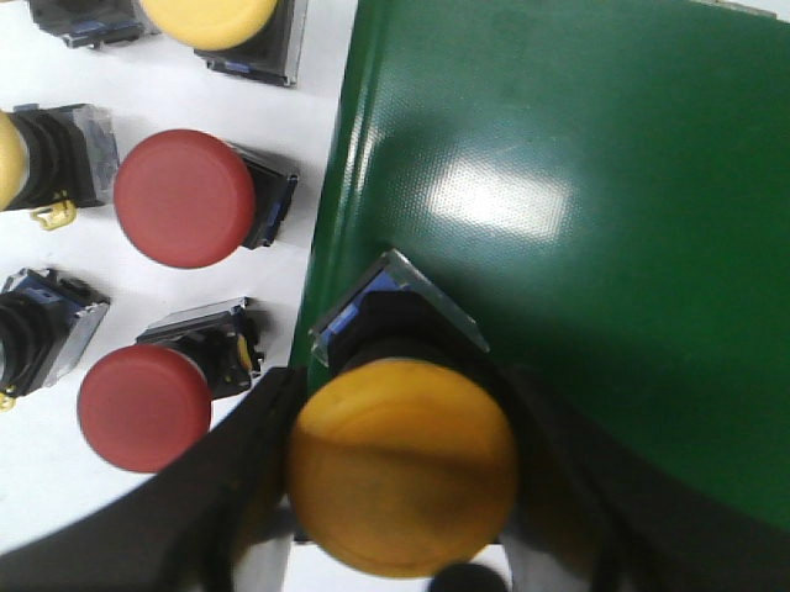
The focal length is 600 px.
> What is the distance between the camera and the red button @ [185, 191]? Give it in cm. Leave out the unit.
16.4
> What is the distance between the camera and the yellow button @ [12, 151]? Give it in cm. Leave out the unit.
16.7
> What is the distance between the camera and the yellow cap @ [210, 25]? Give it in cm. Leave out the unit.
15.9
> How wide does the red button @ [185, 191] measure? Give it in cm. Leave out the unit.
3.7
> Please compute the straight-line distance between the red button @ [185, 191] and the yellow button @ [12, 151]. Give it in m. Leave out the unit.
0.049
